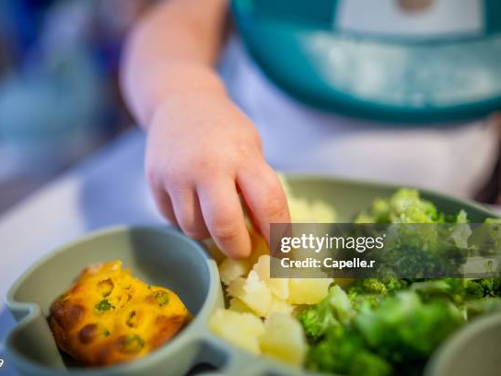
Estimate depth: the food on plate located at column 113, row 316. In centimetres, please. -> 31.3
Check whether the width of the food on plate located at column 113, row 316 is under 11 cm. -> Yes
